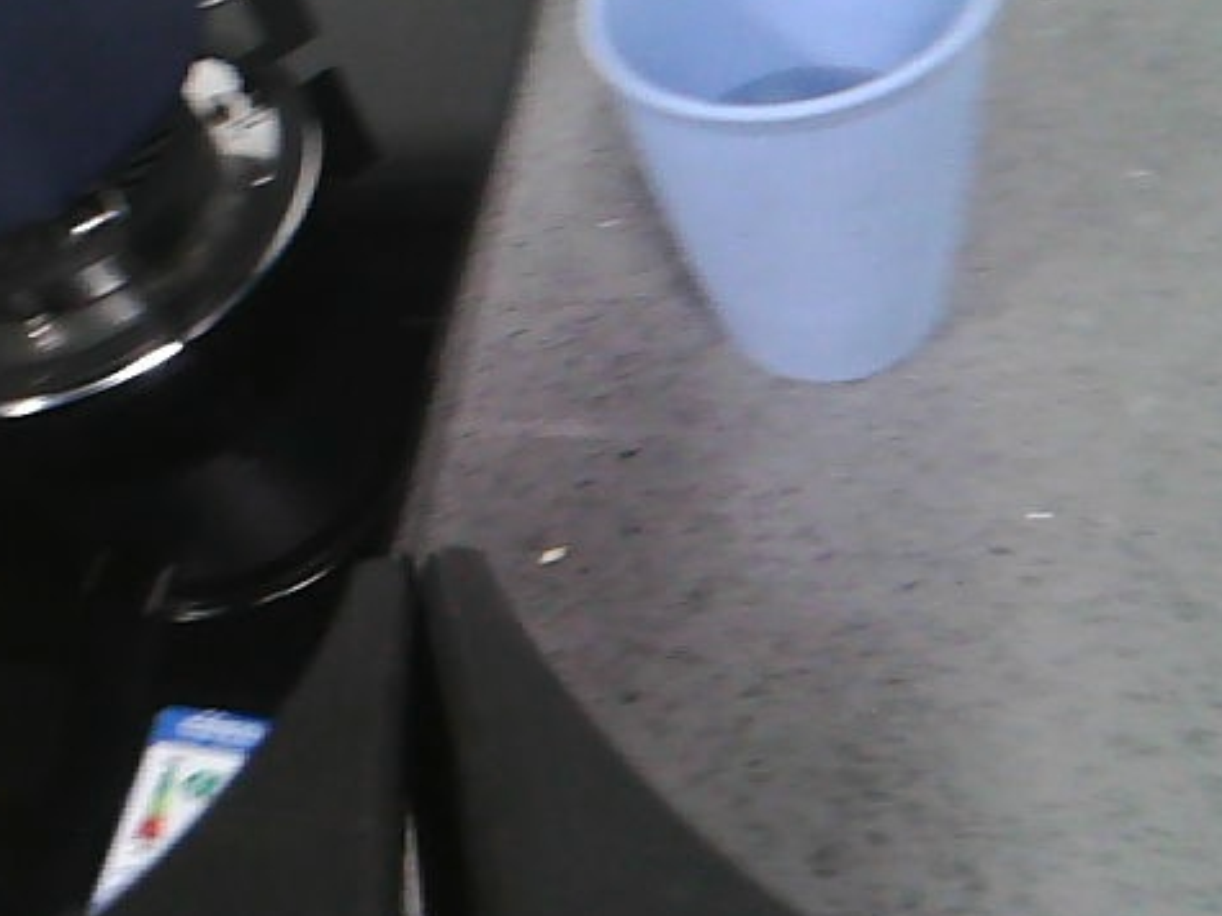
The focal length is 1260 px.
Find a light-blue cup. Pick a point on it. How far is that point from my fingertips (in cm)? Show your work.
Where the fingertips would meet: at (436, 649), depth ≈ 11.7 cm
Light-blue cup: at (788, 27), depth ≈ 30.6 cm
Forward = object depth - fingertip depth = 30.6 - 11.7 = 18.9 cm
Right of the fingertips ≈ 8.6 cm
Down from the fingertips ≈ -10.0 cm
Total distance = √(forward² + right² + down²) = √(18.9² + 8.6² + (-10.0)²) = 23.0 cm
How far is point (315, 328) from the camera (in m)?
0.381
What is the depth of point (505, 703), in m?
0.086
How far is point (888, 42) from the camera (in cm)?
29.6
